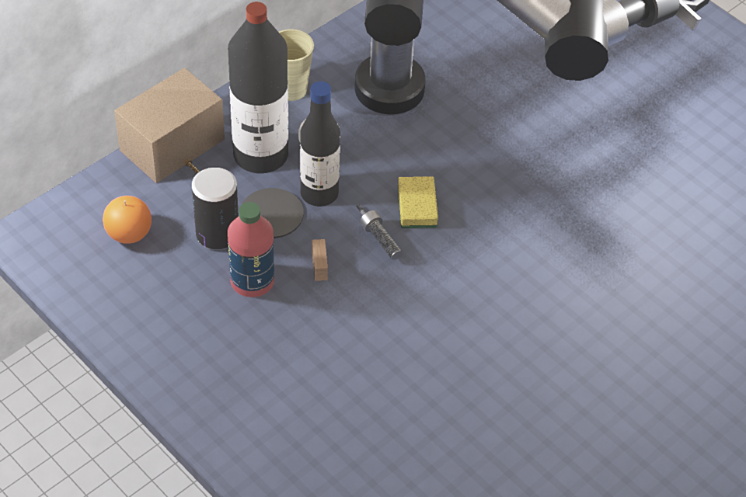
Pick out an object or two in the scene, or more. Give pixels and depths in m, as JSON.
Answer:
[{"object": "block", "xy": [319, 259], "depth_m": 2.382}, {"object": "sponge", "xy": [417, 202], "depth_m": 2.465}]

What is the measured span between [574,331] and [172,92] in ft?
2.381

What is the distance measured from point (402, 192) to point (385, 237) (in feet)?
0.312

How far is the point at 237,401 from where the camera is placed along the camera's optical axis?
225.7 centimetres

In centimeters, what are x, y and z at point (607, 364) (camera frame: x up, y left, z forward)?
(-16.8, -34.0, 231.8)

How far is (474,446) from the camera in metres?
2.224

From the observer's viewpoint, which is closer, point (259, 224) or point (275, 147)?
point (259, 224)

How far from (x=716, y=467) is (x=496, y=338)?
14.26 inches

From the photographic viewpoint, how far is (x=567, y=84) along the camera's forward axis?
2.669m

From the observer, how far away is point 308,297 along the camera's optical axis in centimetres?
237.5

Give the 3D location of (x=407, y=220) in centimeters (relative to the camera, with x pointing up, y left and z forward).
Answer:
(4.3, -5.3, 244.7)

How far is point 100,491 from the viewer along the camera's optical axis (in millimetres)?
3134

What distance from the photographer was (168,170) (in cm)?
250.4

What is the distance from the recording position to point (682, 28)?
2.763 m

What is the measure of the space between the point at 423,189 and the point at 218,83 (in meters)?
0.896

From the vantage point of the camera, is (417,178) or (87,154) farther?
(87,154)

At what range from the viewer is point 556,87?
104.87 inches

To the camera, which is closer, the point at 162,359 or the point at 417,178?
the point at 162,359
